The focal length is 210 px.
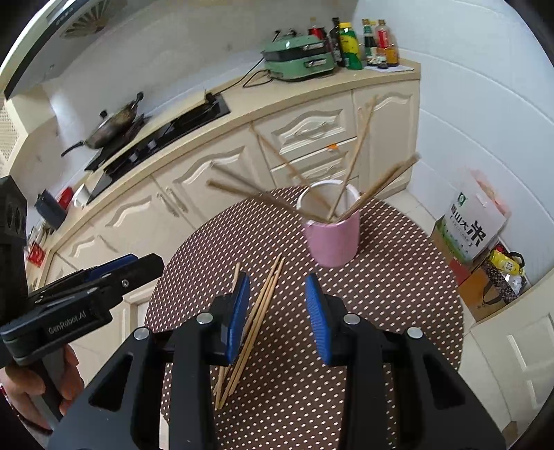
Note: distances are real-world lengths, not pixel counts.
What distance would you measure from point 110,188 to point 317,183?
0.808 m

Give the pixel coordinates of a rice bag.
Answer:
[467, 225]

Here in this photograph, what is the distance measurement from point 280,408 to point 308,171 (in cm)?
82.4

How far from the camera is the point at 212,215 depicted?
2.878 ft

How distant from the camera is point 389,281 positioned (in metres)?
0.278

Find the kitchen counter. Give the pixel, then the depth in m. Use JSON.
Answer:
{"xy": [242, 93], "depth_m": 0.796}

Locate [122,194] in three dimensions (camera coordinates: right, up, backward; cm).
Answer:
(-58.9, 12.2, -65.4)

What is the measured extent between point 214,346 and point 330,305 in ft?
0.177

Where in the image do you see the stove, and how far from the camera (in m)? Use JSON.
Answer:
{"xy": [156, 138], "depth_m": 0.696}

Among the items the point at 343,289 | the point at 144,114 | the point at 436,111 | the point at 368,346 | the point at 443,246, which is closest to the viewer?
the point at 368,346

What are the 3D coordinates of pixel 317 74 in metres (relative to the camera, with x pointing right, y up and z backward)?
(0.170, 0.624, -0.709)

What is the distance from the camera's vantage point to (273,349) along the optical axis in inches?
10.52

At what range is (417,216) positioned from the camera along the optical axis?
1.076 m

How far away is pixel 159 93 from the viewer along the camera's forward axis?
877mm

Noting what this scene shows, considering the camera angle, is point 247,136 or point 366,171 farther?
point 366,171

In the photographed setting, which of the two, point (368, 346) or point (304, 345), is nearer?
point (368, 346)

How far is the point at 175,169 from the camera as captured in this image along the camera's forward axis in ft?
2.216

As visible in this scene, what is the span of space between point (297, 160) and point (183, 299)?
65.7 cm

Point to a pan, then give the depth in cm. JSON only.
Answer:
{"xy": [114, 125], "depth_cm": 62.7}

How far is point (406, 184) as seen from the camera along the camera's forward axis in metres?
1.156

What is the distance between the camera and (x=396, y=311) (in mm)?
248

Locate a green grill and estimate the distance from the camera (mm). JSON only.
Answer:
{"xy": [298, 62], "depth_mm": 637}
